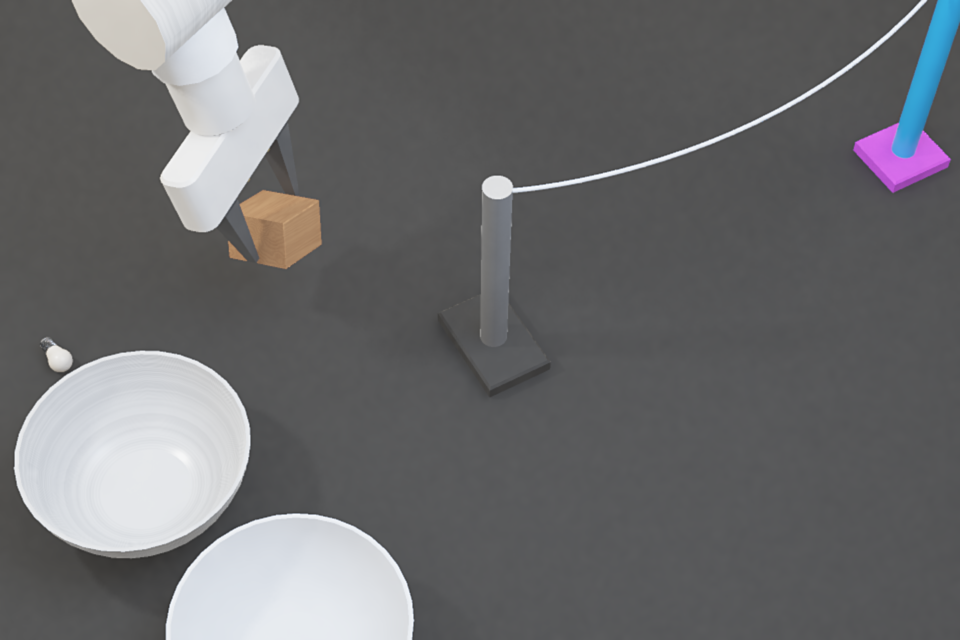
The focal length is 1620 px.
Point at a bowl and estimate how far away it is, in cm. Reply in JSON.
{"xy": [133, 454], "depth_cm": 133.4}
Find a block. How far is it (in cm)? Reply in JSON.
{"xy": [281, 227], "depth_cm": 131.8}
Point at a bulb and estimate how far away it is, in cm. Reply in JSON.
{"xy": [56, 355], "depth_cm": 137.2}
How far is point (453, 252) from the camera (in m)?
1.465
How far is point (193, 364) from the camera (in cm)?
131.0
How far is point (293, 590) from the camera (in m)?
1.258
